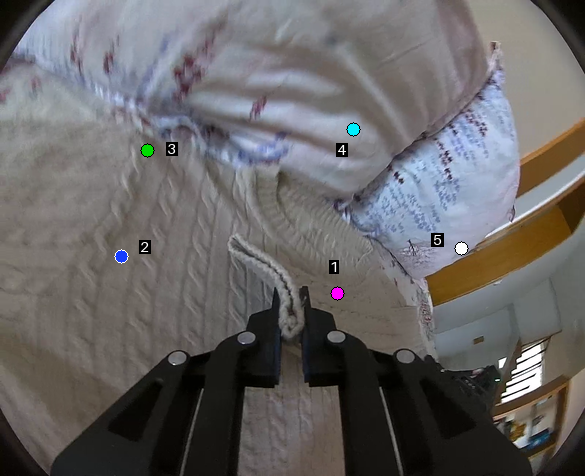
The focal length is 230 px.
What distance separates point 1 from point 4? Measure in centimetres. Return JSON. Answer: {"answer_cm": 15.7}
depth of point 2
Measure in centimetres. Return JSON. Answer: {"answer_cm": 9.0}
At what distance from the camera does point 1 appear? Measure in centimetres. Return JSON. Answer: {"answer_cm": 22.1}
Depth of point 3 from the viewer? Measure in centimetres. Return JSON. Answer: {"answer_cm": 11.6}
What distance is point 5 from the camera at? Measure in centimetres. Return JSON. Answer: {"answer_cm": 38.7}
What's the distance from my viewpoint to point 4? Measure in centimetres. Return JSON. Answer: {"answer_cm": 17.0}
